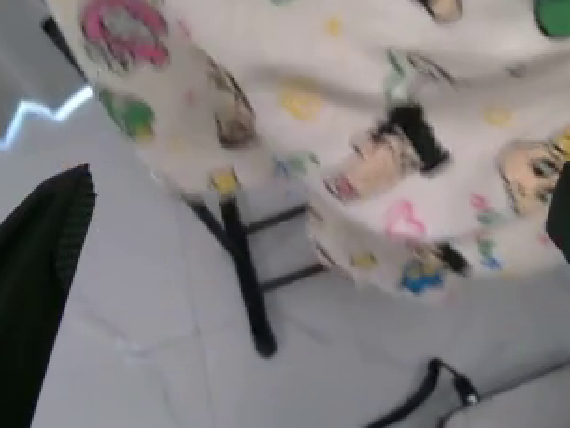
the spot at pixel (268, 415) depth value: 1140 millimeters
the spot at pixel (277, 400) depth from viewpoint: 1149 millimeters
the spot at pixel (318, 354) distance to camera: 1172 millimeters
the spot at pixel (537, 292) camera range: 1135 millimeters
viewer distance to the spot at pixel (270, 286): 1250 millimeters
